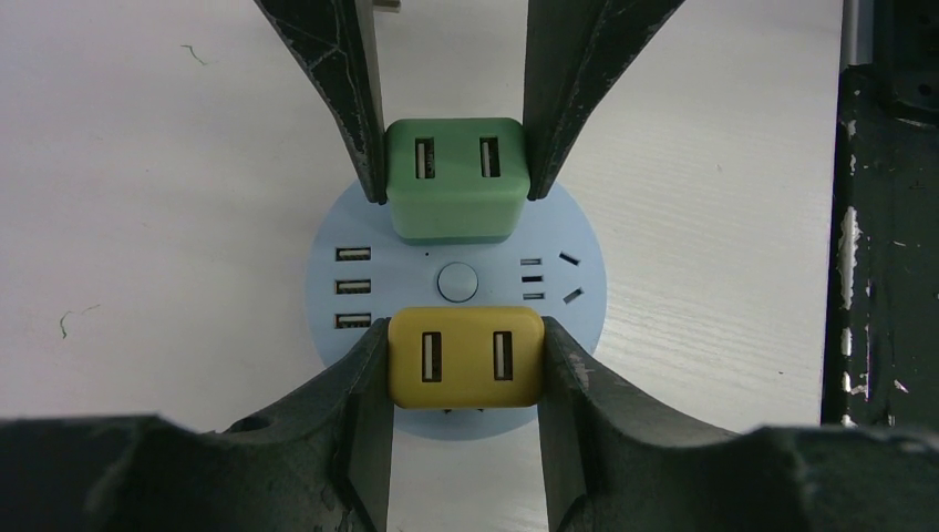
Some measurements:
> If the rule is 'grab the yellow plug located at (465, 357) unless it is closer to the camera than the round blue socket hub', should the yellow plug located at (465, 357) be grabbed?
No.
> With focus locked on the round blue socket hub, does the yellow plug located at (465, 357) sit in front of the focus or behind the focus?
In front of the focus.
